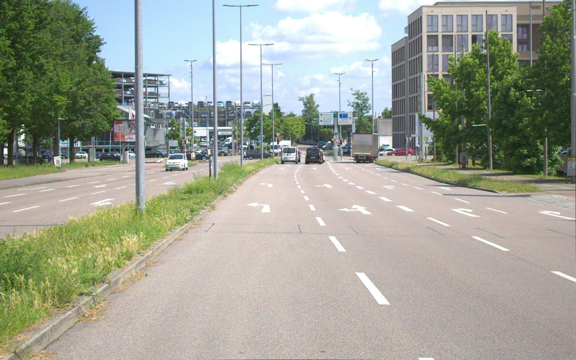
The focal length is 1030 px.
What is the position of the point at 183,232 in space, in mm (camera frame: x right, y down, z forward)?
(-1870, 1022, 18696)

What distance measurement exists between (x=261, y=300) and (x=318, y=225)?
1209cm

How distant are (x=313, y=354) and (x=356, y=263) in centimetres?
714

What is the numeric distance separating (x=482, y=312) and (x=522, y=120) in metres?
56.0

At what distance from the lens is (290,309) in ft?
33.4

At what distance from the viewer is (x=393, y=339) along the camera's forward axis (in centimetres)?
850

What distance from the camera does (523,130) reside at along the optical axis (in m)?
64.8

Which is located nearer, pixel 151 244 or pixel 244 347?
pixel 244 347

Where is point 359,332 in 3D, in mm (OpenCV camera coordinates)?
(632, 1338, 8852)

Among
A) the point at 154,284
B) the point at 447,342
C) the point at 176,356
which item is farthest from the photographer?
the point at 154,284

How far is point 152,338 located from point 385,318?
2363 mm

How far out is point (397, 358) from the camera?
7.63 meters

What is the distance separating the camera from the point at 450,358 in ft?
25.2

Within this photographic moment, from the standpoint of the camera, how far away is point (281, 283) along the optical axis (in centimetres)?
1223

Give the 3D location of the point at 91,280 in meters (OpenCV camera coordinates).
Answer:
(-1.79, 0.96, 9.48)

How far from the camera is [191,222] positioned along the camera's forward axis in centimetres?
2068

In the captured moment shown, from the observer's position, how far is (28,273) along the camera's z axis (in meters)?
9.11

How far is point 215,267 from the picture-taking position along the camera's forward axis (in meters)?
13.9

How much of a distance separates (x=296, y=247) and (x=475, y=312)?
7.24 metres

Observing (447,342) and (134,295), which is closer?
(447,342)

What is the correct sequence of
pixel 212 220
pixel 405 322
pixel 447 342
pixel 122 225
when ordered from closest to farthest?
pixel 447 342, pixel 405 322, pixel 122 225, pixel 212 220

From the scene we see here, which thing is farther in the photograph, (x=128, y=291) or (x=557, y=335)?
(x=128, y=291)

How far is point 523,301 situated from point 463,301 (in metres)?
0.69
